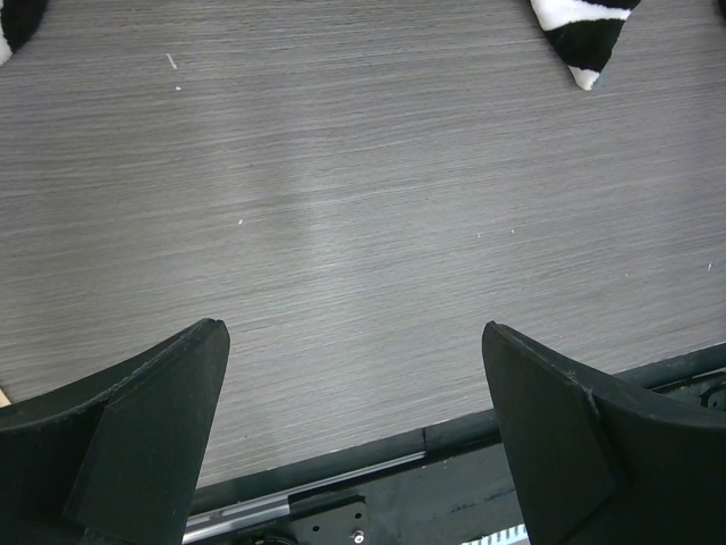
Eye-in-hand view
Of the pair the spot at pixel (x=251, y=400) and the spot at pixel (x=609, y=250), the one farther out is the spot at pixel (x=609, y=250).
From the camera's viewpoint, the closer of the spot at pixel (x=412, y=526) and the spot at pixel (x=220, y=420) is the spot at pixel (x=220, y=420).
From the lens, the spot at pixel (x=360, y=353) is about 389 millimetres away.
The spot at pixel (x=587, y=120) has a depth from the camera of 401 millimetres.
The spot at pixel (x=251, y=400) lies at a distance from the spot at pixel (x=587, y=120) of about 386 millimetres.
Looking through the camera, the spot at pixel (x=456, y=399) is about 426 millimetres away.
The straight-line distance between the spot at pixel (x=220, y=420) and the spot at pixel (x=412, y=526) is 222 millimetres.
